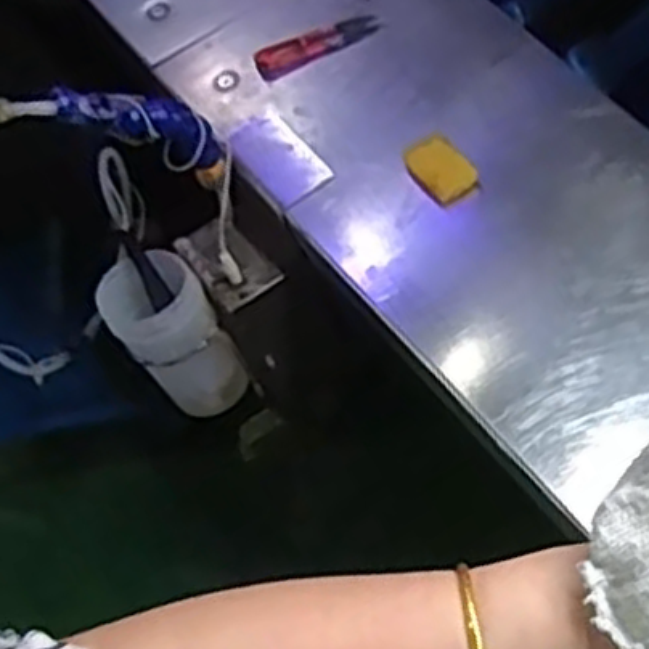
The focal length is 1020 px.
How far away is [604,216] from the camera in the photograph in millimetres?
700

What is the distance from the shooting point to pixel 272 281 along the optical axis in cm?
81.4

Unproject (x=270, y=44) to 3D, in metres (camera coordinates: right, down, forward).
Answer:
(-0.037, -0.219, 0.871)

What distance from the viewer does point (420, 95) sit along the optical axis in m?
0.810

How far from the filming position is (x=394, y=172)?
0.770 metres

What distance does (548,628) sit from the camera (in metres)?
0.340

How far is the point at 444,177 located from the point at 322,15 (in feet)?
0.701

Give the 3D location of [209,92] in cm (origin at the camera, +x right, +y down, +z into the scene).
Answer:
(-8.4, -17.7, 85.9)

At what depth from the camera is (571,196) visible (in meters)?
0.719

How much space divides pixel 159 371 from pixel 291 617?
0.488 meters

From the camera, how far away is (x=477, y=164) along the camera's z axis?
758mm

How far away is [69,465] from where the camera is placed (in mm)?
1558

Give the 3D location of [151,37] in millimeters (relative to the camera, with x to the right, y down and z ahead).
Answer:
(-134, -229, 914)

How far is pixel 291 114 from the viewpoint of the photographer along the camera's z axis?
0.825 m
